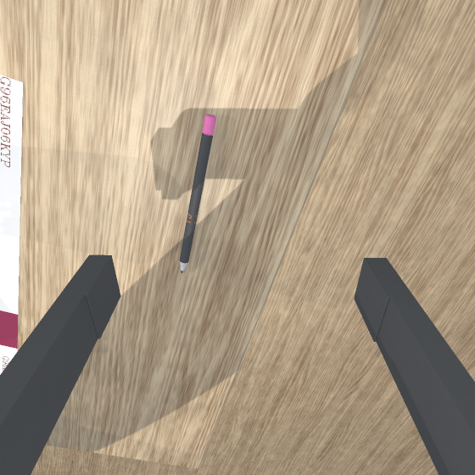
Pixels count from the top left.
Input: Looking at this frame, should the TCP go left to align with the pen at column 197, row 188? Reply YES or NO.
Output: YES
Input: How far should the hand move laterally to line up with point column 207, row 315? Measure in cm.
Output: 2.6 cm left
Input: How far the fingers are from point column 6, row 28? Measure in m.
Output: 0.192 m
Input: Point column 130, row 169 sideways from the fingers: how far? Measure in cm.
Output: 7.3 cm left
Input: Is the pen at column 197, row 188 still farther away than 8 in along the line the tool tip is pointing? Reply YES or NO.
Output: NO
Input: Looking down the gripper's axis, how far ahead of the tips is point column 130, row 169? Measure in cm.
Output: 9.5 cm
